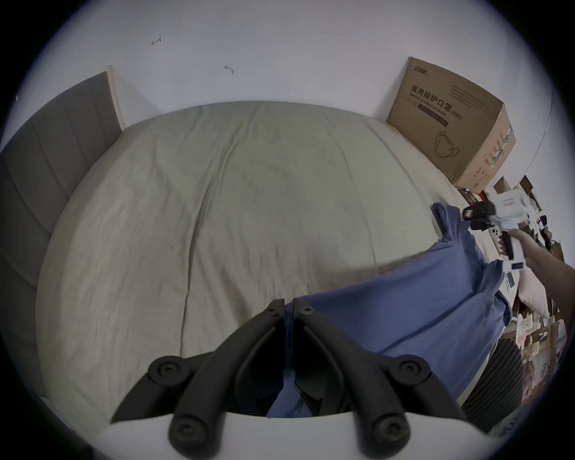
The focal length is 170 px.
Give an estimate of the distance between the point at (253,135) and the point at (188,178). (Unit: inches) Roughly is fine. 8
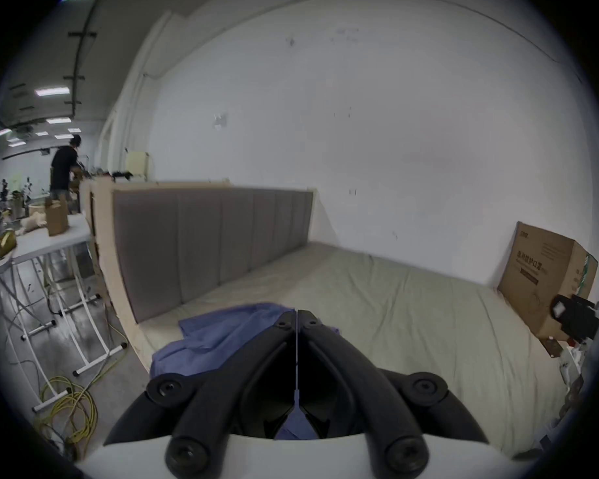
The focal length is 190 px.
Give an estimate of the distance between the point at (390,188) and the point at (437,276). (Unit: inches) Roughly is fine. 25
